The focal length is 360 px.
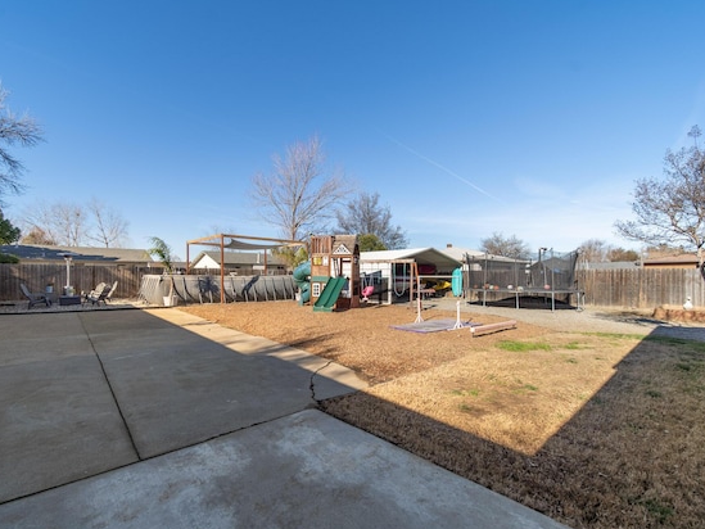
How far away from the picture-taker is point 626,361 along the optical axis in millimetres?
5807

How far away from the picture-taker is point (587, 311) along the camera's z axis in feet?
47.3

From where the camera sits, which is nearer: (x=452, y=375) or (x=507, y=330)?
(x=452, y=375)

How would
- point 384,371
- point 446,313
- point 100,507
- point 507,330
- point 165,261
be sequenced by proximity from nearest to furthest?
point 100,507 < point 384,371 < point 507,330 < point 446,313 < point 165,261

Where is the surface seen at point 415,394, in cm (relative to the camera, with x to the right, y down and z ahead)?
(73, 151, 418)

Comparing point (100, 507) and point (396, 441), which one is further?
point (396, 441)

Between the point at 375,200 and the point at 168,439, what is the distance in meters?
35.7

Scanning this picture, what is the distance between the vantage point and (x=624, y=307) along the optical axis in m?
15.5

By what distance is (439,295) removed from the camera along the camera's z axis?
23431 millimetres

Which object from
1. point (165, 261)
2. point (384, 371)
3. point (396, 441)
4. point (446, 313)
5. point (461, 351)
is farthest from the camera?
point (165, 261)

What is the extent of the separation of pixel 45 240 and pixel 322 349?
47.4 m

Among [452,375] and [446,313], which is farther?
[446,313]

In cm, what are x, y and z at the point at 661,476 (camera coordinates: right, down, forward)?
(213, 147, 248)

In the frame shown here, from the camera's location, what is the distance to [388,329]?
919 cm

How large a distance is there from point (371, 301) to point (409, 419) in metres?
14.9

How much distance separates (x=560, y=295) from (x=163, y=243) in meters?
20.1

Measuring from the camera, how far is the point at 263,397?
4080 millimetres

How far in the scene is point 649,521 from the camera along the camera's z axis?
203cm

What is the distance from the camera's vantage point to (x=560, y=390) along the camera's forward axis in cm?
432

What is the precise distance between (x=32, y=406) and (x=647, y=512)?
17.2 ft

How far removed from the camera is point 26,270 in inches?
674

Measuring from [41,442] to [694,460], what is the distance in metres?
5.09

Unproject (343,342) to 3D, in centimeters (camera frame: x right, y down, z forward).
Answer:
(-18, 160, 743)
